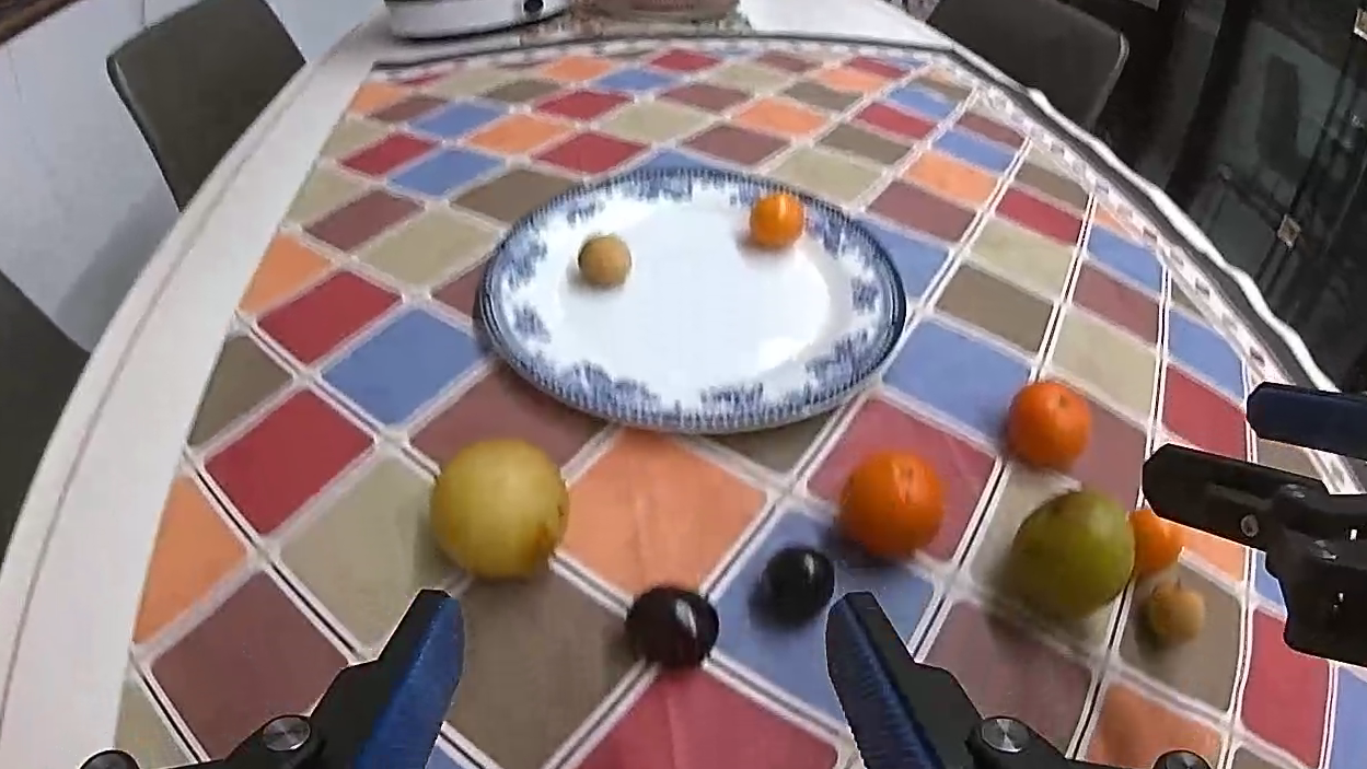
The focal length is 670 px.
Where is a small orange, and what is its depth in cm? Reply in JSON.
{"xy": [776, 219], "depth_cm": 35.4}
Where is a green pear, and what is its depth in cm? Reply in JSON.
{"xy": [1072, 555], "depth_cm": 19.6}
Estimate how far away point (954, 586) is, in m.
0.232
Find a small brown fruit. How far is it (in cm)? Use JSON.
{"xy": [604, 259], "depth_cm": 33.5}
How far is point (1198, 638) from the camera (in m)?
0.205
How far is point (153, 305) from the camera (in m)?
0.366
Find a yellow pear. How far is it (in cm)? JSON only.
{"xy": [500, 509], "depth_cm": 21.1}
